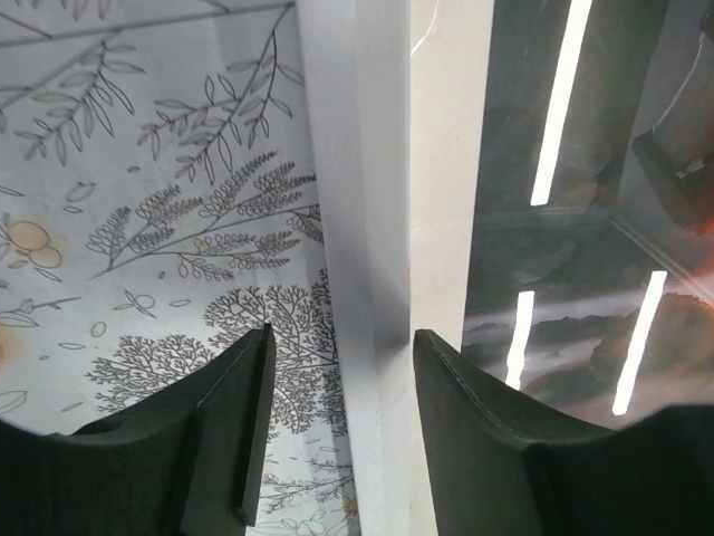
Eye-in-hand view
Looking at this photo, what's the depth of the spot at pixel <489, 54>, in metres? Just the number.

0.119

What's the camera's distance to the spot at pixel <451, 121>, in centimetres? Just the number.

12.8

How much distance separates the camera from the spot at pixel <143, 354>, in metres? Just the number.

0.165

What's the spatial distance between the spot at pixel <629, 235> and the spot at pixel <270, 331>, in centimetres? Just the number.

12.2

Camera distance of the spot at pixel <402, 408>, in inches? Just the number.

7.3

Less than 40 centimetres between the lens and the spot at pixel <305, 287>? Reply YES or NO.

YES

